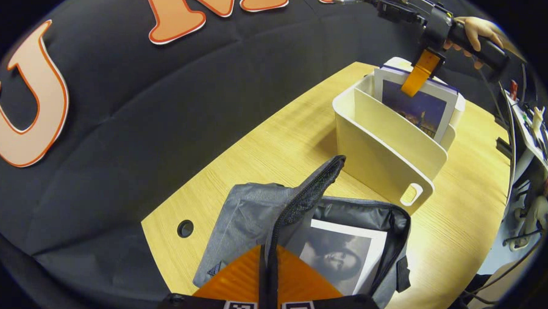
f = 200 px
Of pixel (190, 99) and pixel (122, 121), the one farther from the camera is pixel (190, 99).
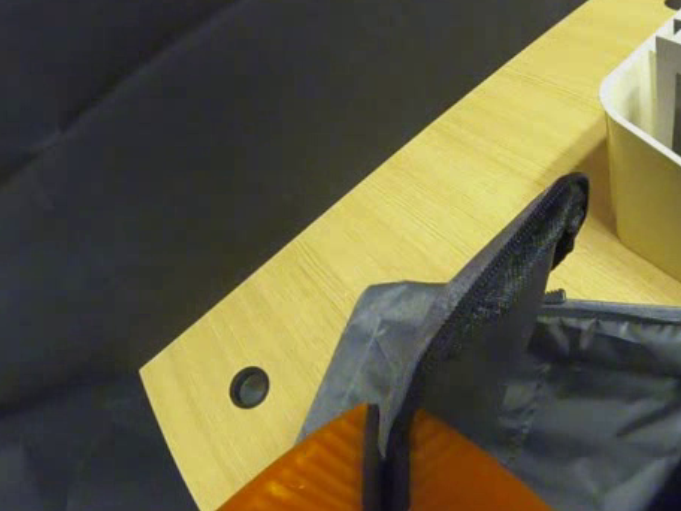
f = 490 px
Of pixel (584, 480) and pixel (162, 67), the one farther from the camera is pixel (162, 67).
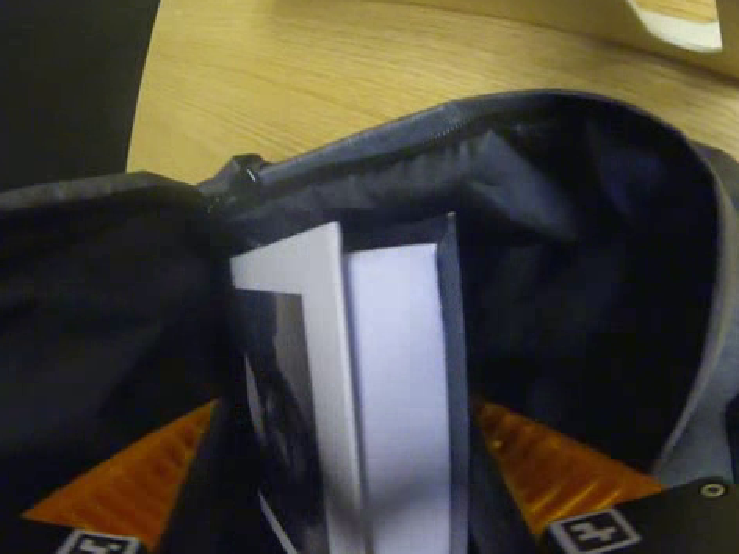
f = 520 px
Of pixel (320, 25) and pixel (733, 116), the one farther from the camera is pixel (320, 25).
